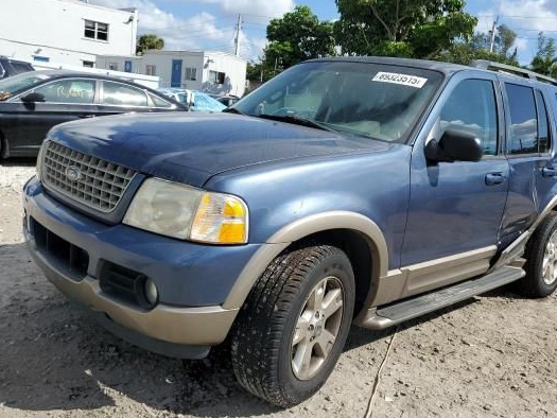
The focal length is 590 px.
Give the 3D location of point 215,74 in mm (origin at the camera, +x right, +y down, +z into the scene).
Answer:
(-4060, -8728, 38847)

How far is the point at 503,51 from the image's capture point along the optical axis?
187 ft

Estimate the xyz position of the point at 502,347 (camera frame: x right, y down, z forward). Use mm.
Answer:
(1536, 950, 4030)

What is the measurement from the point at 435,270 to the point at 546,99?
217 cm

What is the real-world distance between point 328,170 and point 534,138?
242 cm

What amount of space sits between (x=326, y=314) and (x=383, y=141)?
3.41 ft

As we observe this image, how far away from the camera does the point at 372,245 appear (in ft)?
10.0

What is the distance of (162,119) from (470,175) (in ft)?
6.16

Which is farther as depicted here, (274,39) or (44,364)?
(274,39)

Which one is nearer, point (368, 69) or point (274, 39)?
point (368, 69)

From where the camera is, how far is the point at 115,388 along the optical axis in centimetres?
301

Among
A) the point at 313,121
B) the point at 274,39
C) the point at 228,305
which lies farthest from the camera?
the point at 274,39

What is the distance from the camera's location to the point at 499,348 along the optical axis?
4.01 meters

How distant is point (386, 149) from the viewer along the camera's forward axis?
10.5 ft

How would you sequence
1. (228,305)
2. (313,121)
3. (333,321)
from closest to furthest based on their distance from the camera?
(228,305)
(333,321)
(313,121)

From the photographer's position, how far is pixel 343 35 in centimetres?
2192

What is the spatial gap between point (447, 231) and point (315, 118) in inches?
41.9

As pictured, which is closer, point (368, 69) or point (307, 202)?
point (307, 202)

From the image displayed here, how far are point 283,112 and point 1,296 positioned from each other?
2.18 meters

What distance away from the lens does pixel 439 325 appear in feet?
14.1

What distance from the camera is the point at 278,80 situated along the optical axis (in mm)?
4353

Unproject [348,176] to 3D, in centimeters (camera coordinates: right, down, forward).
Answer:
(34, -16, 291)

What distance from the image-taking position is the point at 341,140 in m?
3.27
